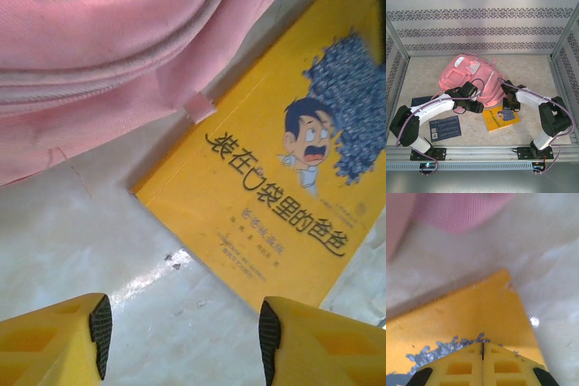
Need depth of the glossy rectangular yellow book at pixel (252, 241) from the camera. (in cm) Answer in a sentence.
The distance between the lens and the glossy rectangular yellow book at pixel (252, 241) is 19.7 centimetres.

Need depth of the soft pink fabric bag at pixel (51, 80) from the camera. (in cm) Answer in a sentence.
The distance between the lens and the soft pink fabric bag at pixel (51, 80) is 9.3 centimetres.

Need depth of point (218, 112) from the camera. (in cm) Tell me briefly.
The distance between the lens and point (218, 112) is 18.3 centimetres.

Need depth of point (337, 167) from the camera. (in cm) Tell me briefly.
The distance between the lens and point (337, 167) is 21.8 centimetres.

Need depth of point (362, 39) from the camera. (in cm) Tell me briefly.
The distance between the lens and point (362, 39) is 21.7 centimetres.

Need depth of point (94, 60) from the camera. (in cm) Tell me briefly.
The distance between the lens and point (94, 60) is 10.1 centimetres.

How far does point (187, 358) lie from the point of view of this shot (cm)? Answer in a sentence.
In this image, the depth of point (187, 358) is roughly 20.2 centimetres.

